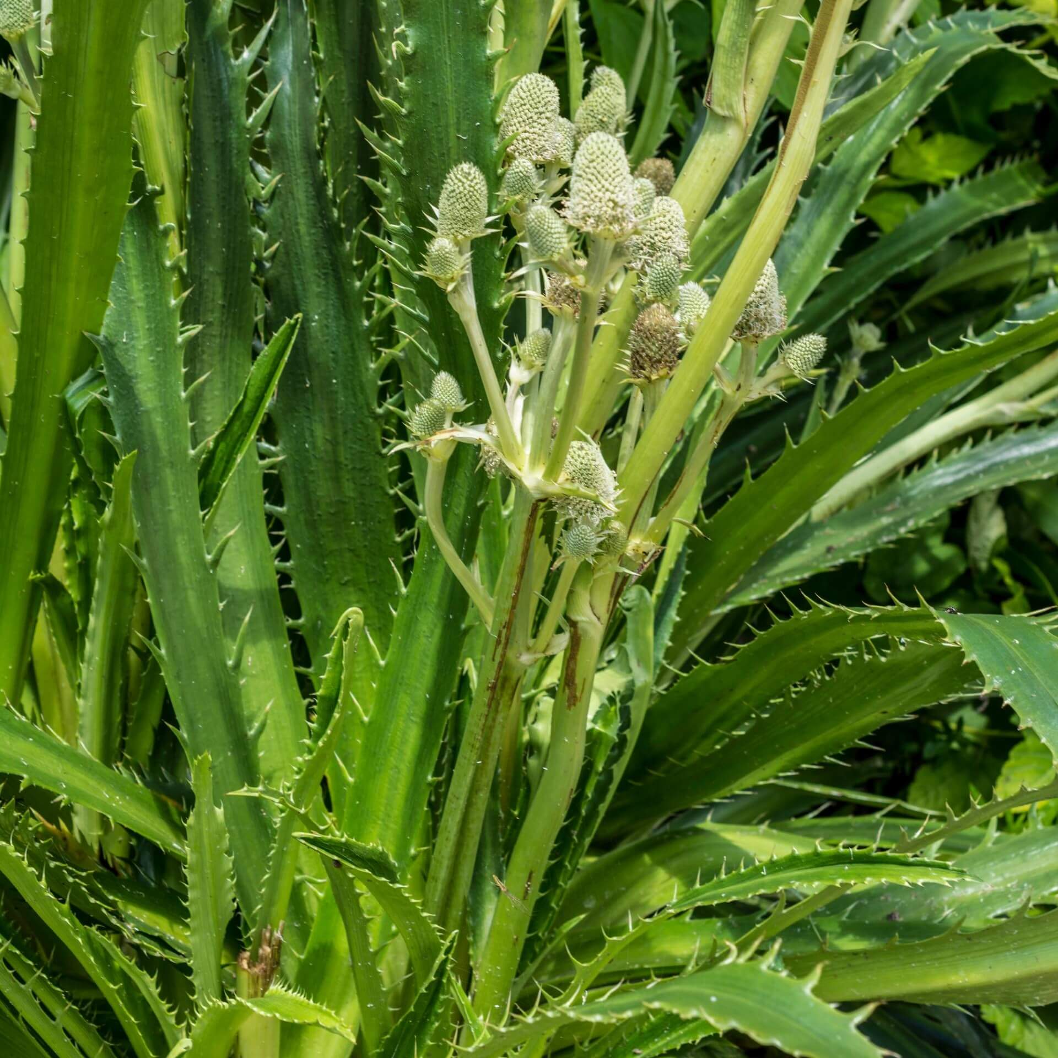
[request] please estimate depth for the green stem located at (544, 808)
A) 38 inches B) 9 inches C) 19 inches
[reply] C) 19 inches
[request] From the viewpoint of this shot, is the spot at (558, 152) under 7 inches away?
A) No B) Yes
[reply] A) No
[request] Depth of the spot at (409, 735) from the viewer?
A) 20 inches B) 10 inches
[reply] A) 20 inches
[request] Could you estimate how far the spot at (842, 715) is from the camera?
A) 21 inches B) 8 inches C) 13 inches
[reply] A) 21 inches
